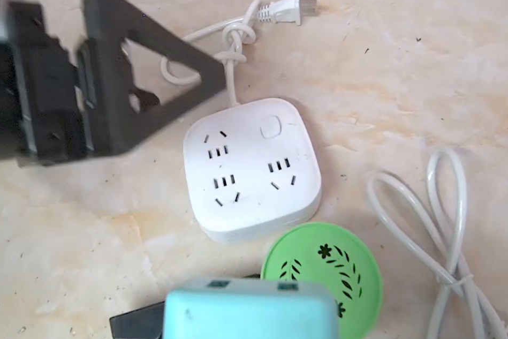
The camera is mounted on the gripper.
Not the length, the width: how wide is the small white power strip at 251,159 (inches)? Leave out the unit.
3.8
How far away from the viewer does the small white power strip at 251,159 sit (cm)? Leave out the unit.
27.0
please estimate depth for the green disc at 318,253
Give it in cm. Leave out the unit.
21.4
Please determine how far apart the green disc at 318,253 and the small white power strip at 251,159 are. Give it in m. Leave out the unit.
0.087
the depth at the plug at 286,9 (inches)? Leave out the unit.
14.2
